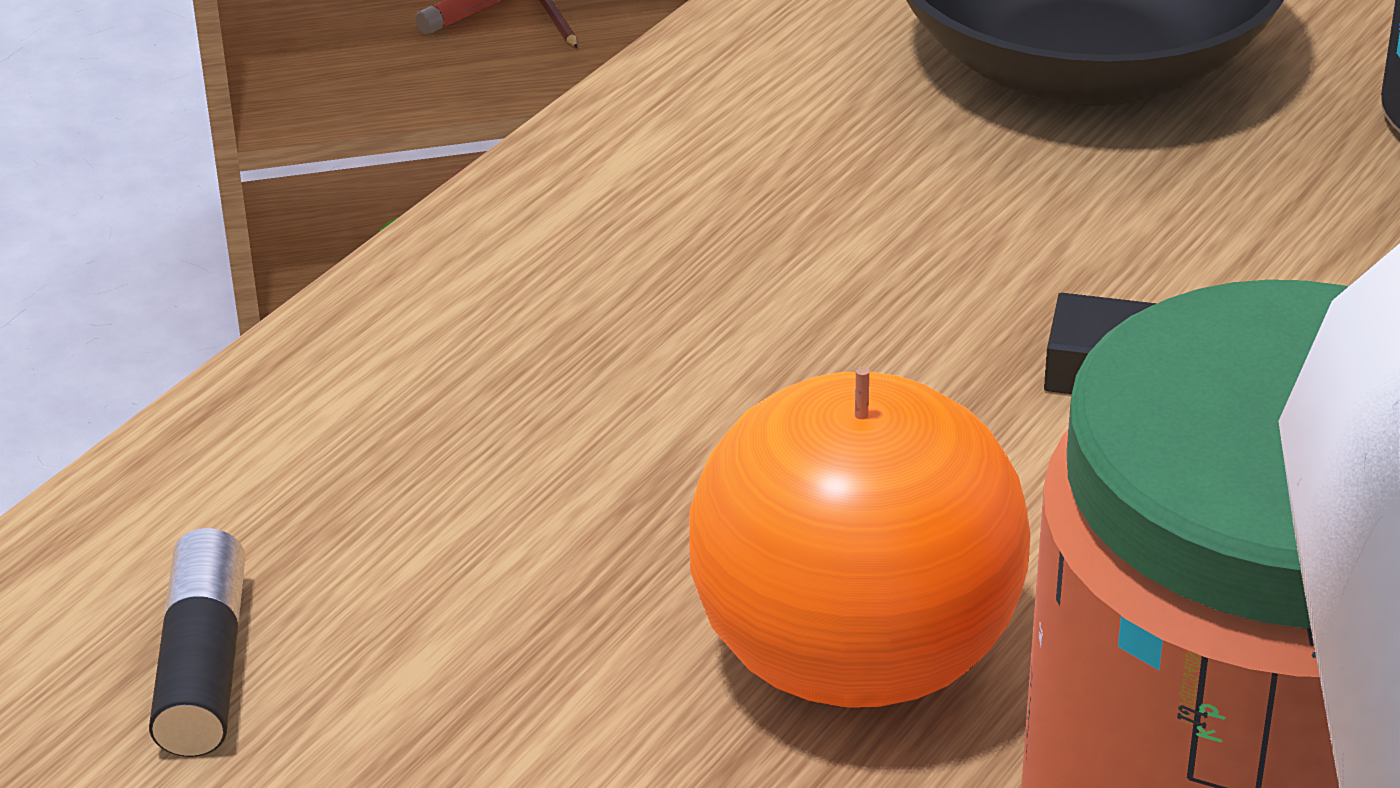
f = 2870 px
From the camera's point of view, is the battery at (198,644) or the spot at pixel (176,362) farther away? The spot at pixel (176,362).
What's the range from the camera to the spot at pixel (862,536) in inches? 19.9 in.
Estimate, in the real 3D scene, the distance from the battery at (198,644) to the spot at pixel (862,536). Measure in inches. 5.1 in.
